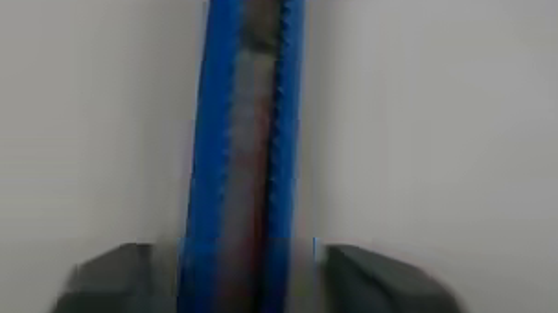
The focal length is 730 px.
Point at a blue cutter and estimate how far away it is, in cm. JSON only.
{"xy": [244, 116], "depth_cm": 10.5}
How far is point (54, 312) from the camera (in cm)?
8.0
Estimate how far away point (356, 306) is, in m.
0.085
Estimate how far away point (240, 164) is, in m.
0.104
